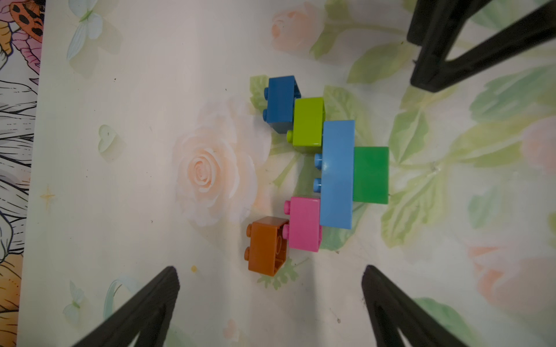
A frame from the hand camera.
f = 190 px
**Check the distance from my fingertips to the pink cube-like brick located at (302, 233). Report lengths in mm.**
42

